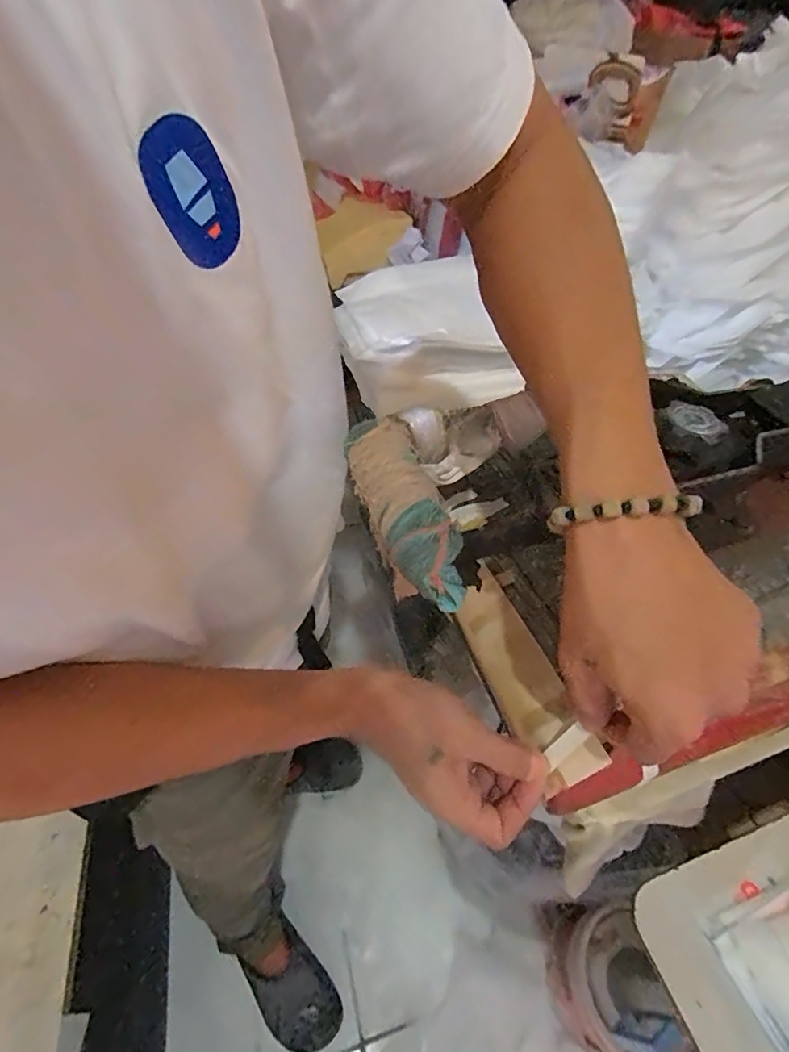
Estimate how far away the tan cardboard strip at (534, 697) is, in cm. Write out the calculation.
Edges: (480, 568), (590, 776)
True size ≈ 17.5 cm
Apparent size = √((590 − 480)² + (776 − 568)²) = 235 px
Focal length ≈ 490 px
Depth = focal length × true size / apparent size = 490 × 17.5 / 235 = 36.5 cm
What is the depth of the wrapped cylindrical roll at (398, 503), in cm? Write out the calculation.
Edges: (364, 423), (455, 612)
True size ≈ 13.9 cm
Apparent size = √((455 − 364)² + (612 − 423)²) = 210 px
Depth = focal length × true size / apparent size = 490 × 13.9 / 210 = 32.4 cm
